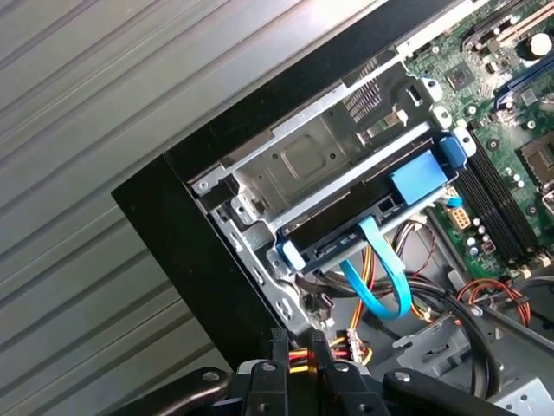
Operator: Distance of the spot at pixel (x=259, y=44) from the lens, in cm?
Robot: I'd estimate 34.0 cm.
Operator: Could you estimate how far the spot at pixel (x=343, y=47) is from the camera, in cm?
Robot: Roughly 16.9 cm.
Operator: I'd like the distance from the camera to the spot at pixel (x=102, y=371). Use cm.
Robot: Roughly 36.6 cm from the viewpoint.
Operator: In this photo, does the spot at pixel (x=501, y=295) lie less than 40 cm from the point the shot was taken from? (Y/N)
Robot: Y
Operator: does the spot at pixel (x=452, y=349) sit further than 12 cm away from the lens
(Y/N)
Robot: Y
